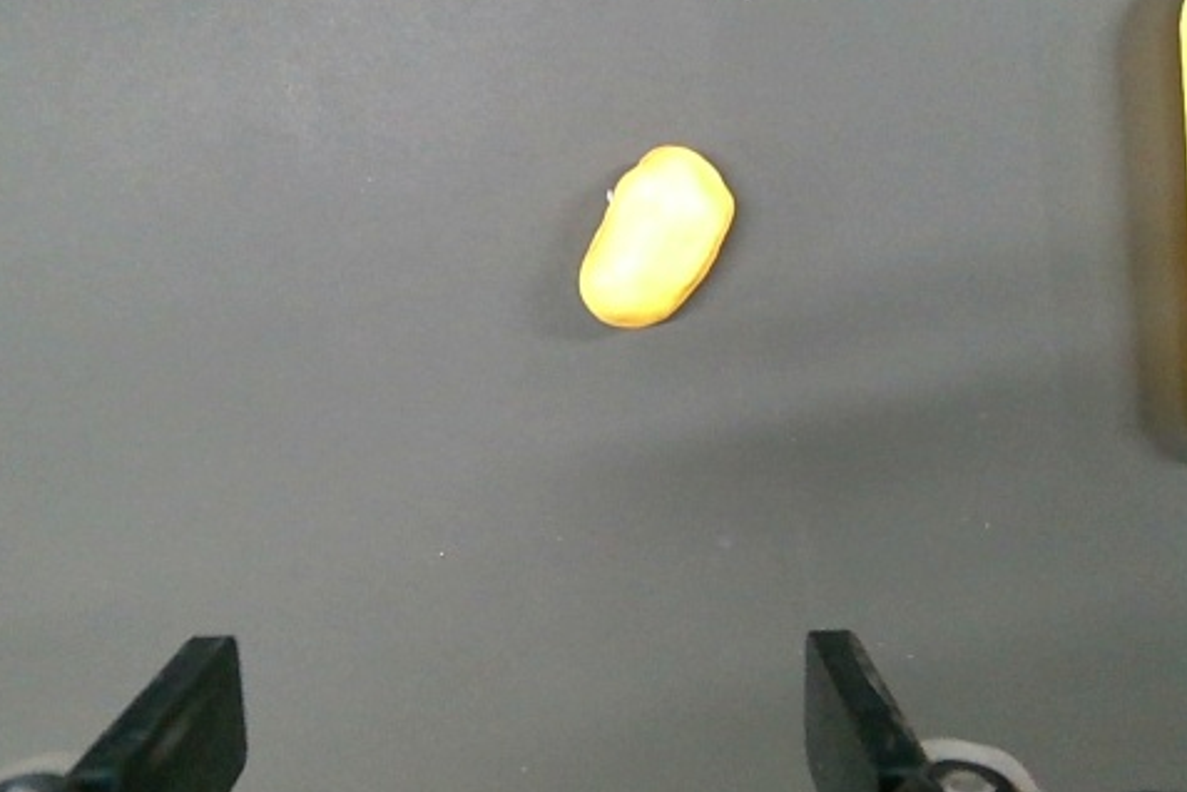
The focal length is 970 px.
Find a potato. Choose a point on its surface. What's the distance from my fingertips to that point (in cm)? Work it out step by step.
Where the fingertips would meet: pixel (527, 697), depth ≈ 16.4 cm
Potato: pixel (658, 235), depth ≈ 46.4 cm
Forward = object depth − fingertip depth = 46.4 − 16.4 = 30.0 cm
Right of the fingertips ≈ 4.4 cm
Down from the fingertips ≈ -10.9 cm
Straight-line distance = √(forward² + right² + down²) = √(30.0² + 4.4² + (-10.9)²) = 32.2 cm
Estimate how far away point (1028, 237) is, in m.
0.508
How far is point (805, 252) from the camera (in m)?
0.511
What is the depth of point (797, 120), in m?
0.497
